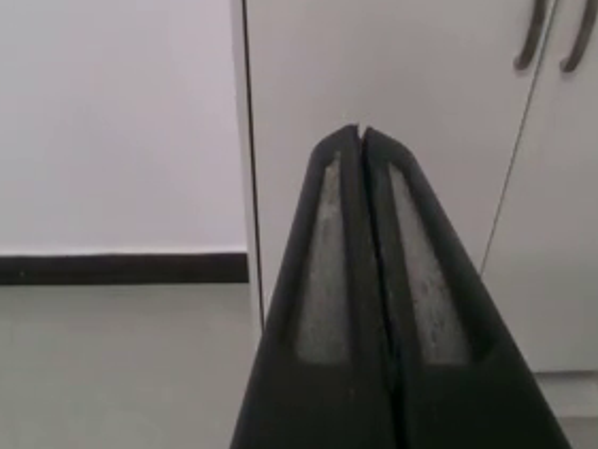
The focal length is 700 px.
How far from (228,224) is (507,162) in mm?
590

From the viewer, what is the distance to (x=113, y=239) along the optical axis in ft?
3.924

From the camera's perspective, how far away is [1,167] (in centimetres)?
107.0

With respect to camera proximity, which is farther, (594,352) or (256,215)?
(594,352)

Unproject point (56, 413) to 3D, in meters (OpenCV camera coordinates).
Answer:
(-0.377, 0.293, 1.108)

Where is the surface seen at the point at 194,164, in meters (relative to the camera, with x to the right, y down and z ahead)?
(-0.160, -0.093, 1.079)

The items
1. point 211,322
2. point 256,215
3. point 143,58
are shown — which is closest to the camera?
point 256,215

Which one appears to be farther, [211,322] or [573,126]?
[211,322]

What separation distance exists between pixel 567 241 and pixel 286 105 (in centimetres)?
38.0

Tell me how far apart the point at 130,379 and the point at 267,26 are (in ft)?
2.508

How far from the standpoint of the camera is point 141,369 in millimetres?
1160

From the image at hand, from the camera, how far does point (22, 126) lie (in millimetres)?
1010

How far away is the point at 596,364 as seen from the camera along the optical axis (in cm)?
99.3

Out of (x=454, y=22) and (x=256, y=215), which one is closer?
(x=454, y=22)

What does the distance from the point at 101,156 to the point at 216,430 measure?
454 mm

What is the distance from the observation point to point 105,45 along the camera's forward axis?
91.4cm

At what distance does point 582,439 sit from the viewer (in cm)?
109.0

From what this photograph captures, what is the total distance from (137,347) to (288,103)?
706 millimetres

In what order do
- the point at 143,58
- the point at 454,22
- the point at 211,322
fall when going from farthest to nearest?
the point at 211,322
the point at 143,58
the point at 454,22

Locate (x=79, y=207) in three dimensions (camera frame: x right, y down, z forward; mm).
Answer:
(-355, -29, 1138)

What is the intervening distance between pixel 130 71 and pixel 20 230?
39.8 centimetres

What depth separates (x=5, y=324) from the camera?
1.213 m

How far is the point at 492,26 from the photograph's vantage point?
0.570 meters
